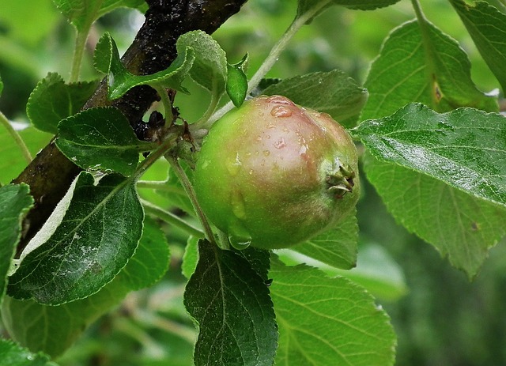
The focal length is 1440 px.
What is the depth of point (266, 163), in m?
0.376
